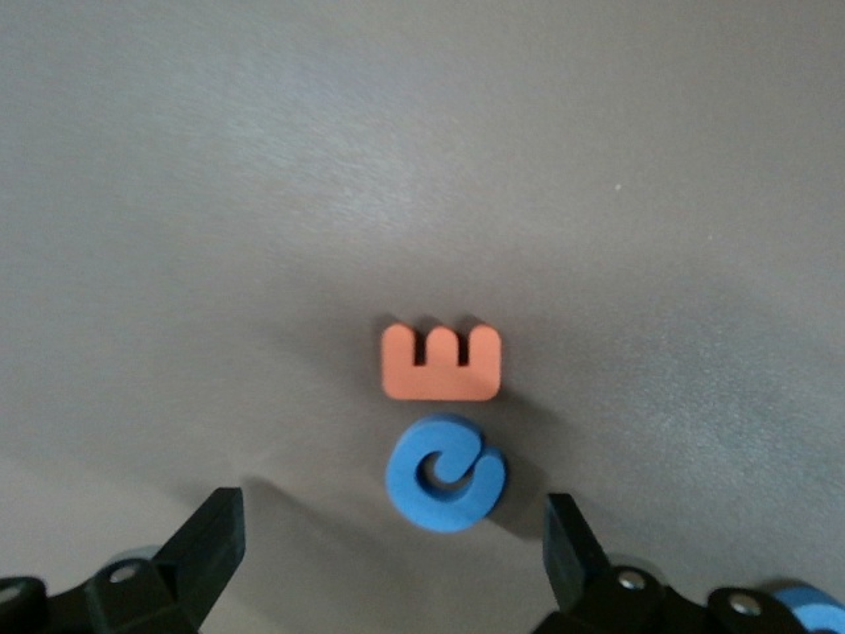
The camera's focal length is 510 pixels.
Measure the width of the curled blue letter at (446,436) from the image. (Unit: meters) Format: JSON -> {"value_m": 0.033}
